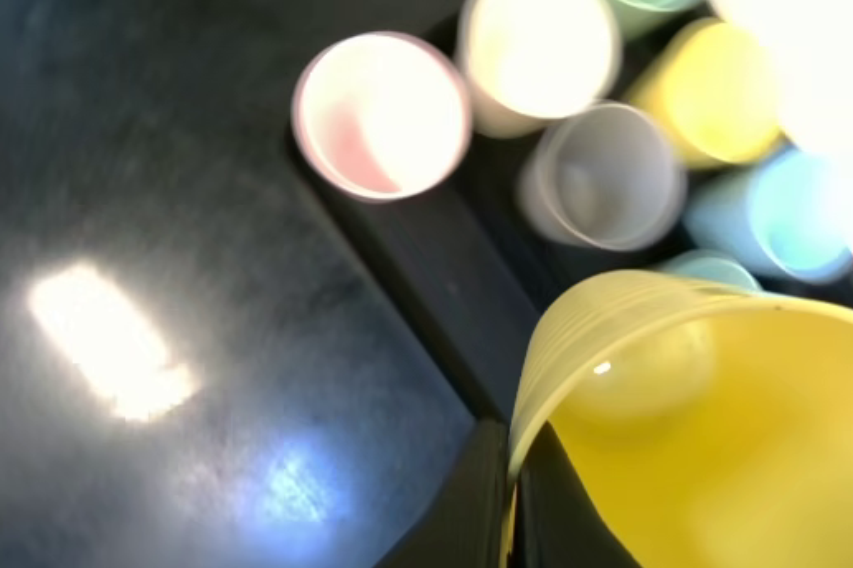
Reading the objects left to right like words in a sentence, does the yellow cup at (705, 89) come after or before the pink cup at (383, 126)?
after
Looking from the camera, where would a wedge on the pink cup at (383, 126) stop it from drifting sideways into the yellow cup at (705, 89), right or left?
right
